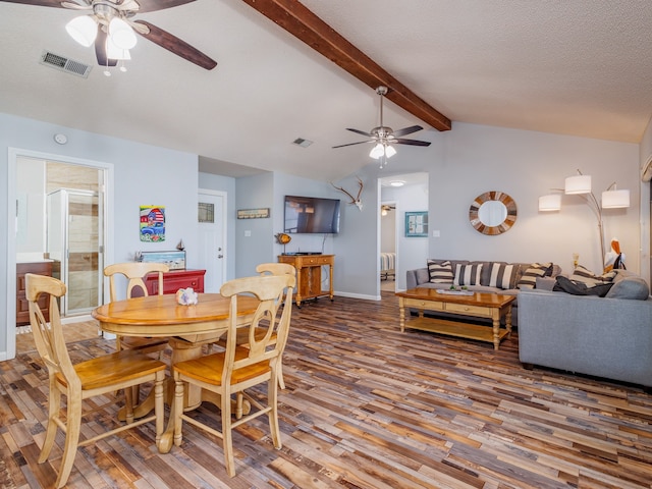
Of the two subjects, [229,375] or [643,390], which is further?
[643,390]

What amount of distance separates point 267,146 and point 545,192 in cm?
421

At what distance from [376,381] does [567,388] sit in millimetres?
1538

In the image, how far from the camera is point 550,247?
5109 millimetres

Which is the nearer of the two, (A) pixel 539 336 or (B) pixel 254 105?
(A) pixel 539 336

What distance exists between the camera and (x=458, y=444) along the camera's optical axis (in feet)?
6.71

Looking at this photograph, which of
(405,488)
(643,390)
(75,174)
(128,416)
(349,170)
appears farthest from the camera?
(349,170)

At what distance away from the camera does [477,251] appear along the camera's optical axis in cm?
571

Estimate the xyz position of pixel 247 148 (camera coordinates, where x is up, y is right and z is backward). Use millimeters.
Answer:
(1476, -1211, -5348)

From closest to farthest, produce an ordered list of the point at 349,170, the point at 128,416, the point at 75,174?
the point at 128,416
the point at 75,174
the point at 349,170

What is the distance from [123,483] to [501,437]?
6.91ft

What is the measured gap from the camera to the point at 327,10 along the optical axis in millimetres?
2729

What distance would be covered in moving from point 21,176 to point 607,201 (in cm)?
822

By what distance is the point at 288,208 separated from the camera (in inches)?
253

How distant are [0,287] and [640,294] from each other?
18.9ft

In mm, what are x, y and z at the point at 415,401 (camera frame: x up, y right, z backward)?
(-1163, 658, -2576)

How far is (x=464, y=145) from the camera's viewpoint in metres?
5.80

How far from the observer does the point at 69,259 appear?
5.39 m

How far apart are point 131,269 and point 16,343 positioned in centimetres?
255

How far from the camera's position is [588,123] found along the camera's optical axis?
4172 mm

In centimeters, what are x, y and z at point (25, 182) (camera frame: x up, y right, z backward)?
(97, -470, -546)

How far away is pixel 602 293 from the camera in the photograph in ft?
9.73

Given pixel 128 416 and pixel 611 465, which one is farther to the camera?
pixel 128 416
